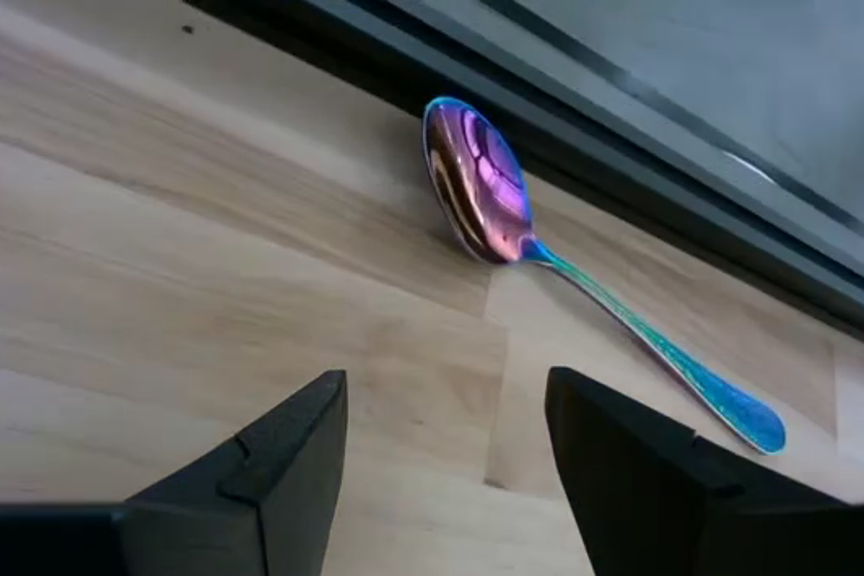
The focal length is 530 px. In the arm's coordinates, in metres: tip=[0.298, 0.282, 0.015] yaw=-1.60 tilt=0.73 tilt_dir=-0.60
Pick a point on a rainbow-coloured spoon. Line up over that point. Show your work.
Rainbow-coloured spoon: pixel (479, 163)
Spot straight below the gripper: (396, 396)
Gap right in the picture ≈ 0.014 m
Gap up in the picture ≈ 0.058 m
Picture right, in the arm's axes = (cos(yaw), sin(yaw)) = (cos(-1.60), sin(-1.60)) = (-0.029, -1.000)
Picture up, in the arm's axes = (-sin(yaw), cos(yaw)) = (1.000, -0.029)
Move = gap right * picture right + gap up * picture up = 0.014 * (-0.029, -1.000) + 0.058 * (1.000, -0.029) = (0.058, -0.016) m
Target = tip + move = (0.298, 0.282) + (0.058, -0.016) = (0.356, 0.266) m
Distance to move = sqrt(0.058^2 + (-0.016)^2) = 0.060 m
Lined up before moving (within 0.02 m)? 0.060 >= 0.02, so no
